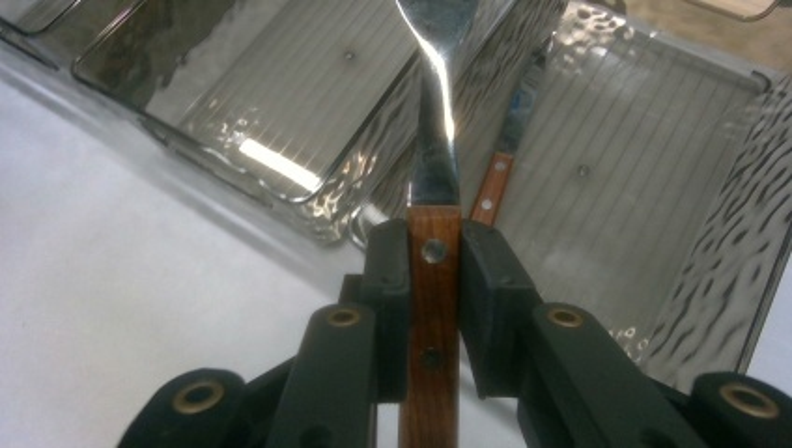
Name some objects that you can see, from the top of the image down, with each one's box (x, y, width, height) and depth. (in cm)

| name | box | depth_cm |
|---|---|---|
| metal tray | [6, 0, 560, 243] | 28.2 |
| metal tray | [353, 2, 439, 386] | 24.8 |

